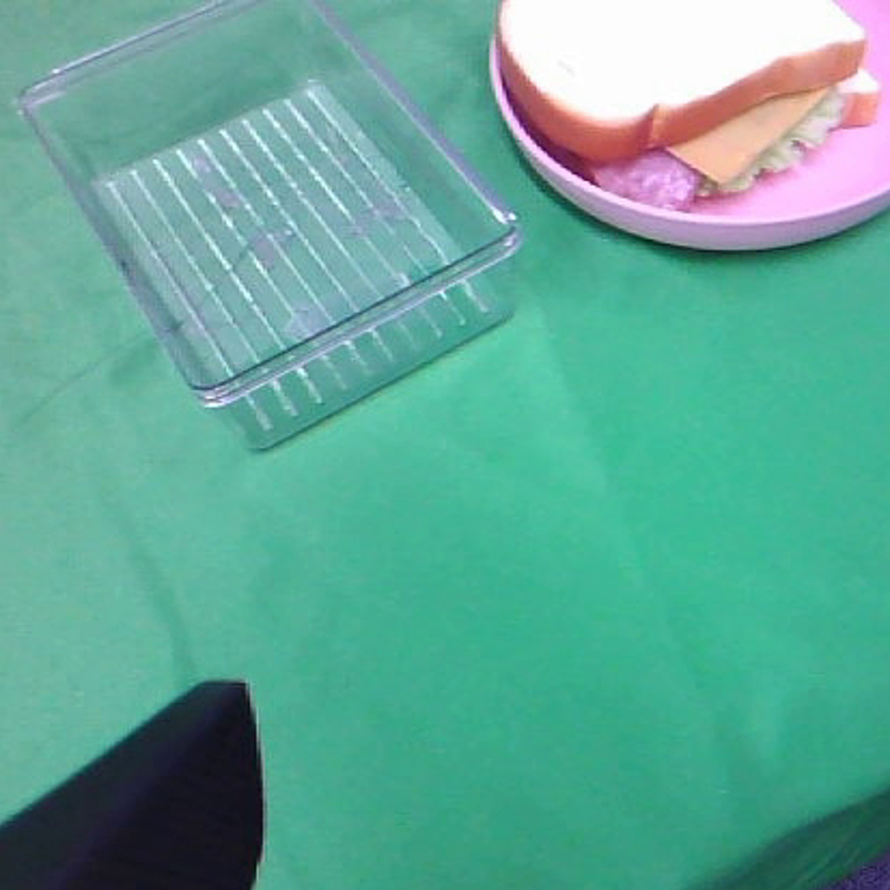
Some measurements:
Give the along-axis distance from the fingertip plane to the bread at (615, 76). No need to be exact. Answer: around 35 cm
Work out whether, in its camera frame, the gripper shifts up or down to point straight at the bread at (615, 76). Answer: up
Operator check: the bread at (615, 76) left or right of TCP? Answer: right
